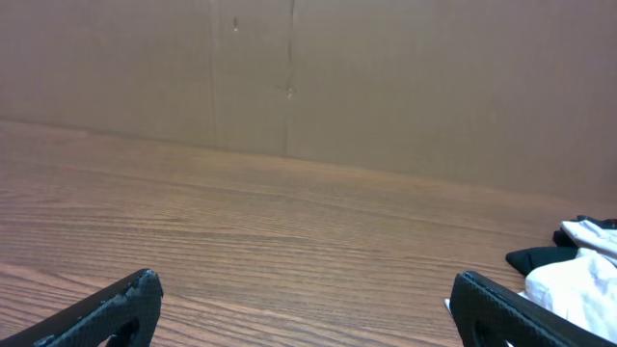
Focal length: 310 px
Operator: Where does the black garment at (525, 259) sit, left or right, with respect to the gripper?
Robot: right
Operator: Along the approach vector, what's the offset from the TCP to the black garment at (525, 259)?
Robot: approx. 23.3 cm
